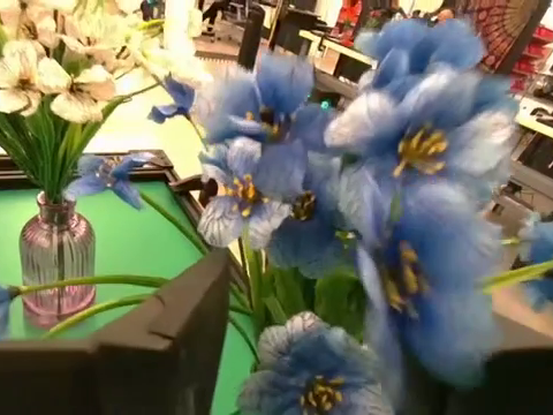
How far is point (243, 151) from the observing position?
0.320 ft

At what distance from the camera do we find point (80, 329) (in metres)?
0.345

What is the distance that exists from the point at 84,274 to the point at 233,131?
29.1 centimetres

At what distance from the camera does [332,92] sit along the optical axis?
3.171m

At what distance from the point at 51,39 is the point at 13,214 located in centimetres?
34.3

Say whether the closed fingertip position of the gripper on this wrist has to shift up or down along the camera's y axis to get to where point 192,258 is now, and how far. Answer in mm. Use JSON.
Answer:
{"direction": "down", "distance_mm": 48}

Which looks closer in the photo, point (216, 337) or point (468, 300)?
point (468, 300)

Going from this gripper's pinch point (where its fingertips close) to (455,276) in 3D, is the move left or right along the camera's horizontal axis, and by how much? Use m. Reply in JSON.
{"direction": "right", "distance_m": 0.025}

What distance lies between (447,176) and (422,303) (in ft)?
0.096

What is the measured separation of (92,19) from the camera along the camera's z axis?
7.43 inches

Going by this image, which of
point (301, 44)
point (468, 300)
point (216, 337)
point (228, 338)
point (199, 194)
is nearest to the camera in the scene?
point (468, 300)

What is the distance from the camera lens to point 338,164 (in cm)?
9.2

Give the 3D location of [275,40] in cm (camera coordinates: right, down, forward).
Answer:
(-1.1, -160.8, 356.7)

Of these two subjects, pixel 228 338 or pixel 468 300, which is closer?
pixel 468 300

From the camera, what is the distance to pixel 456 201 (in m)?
0.063

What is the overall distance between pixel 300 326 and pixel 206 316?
32 mm

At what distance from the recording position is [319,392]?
9.8 centimetres

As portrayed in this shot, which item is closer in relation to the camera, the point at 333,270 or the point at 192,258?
the point at 333,270

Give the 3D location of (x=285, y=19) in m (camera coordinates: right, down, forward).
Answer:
(0.075, -1.756, 3.443)

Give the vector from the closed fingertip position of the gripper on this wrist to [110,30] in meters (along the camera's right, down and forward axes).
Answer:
(-0.092, -0.112, 0.081)

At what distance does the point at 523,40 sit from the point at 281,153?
16.140 feet

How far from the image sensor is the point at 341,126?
3.33 inches

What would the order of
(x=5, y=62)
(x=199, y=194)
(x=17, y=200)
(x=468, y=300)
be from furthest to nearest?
1. (x=199, y=194)
2. (x=17, y=200)
3. (x=5, y=62)
4. (x=468, y=300)

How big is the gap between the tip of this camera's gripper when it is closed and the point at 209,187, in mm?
488

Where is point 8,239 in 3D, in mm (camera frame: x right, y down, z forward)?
(-313, 37, 410)

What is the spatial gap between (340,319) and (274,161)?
0.173 feet

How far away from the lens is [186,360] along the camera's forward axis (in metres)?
0.065
